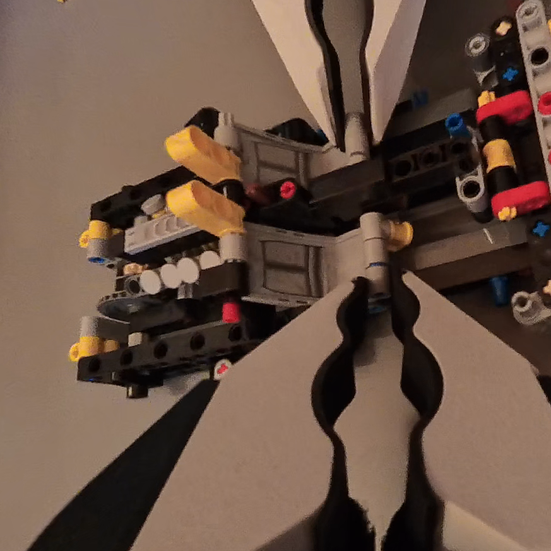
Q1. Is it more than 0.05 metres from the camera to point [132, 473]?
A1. Yes

